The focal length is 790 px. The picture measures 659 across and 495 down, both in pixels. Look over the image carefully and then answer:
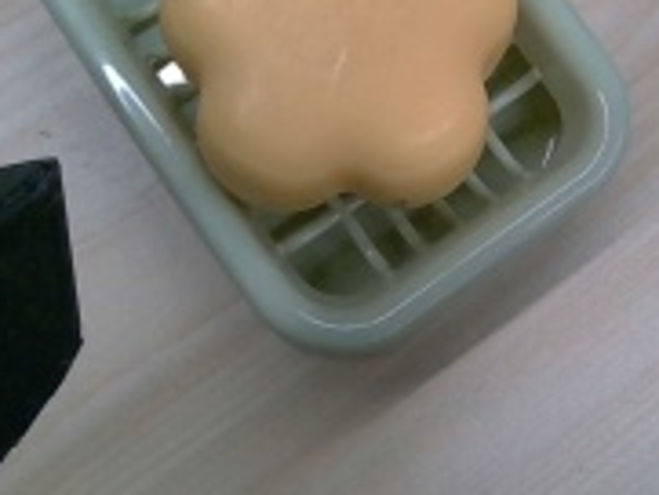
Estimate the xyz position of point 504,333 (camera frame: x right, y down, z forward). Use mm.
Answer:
(39, 19, 177)

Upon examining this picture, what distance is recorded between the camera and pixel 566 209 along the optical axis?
0.147m

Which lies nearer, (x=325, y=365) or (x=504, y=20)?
(x=504, y=20)

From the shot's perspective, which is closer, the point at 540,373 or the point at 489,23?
the point at 489,23

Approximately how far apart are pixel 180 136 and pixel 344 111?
3.5cm

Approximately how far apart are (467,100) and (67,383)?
106 millimetres

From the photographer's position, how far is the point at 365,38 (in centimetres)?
13.0

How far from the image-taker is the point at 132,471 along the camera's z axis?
0.175 m

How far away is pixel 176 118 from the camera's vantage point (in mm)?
150

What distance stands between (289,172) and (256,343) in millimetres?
57

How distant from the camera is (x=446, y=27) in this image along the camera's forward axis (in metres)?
0.132

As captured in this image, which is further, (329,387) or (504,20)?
(329,387)

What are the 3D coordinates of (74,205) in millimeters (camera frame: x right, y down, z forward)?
(-56, -10, 181)

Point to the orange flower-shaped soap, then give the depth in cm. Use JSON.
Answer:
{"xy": [336, 30], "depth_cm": 13.1}

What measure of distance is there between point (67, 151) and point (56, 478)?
0.070 metres

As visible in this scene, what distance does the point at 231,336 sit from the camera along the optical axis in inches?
6.99

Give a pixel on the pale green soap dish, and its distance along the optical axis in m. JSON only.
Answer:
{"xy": [577, 100], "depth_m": 0.150}

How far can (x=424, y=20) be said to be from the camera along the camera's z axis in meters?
0.131

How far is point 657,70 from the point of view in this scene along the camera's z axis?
18.2 centimetres
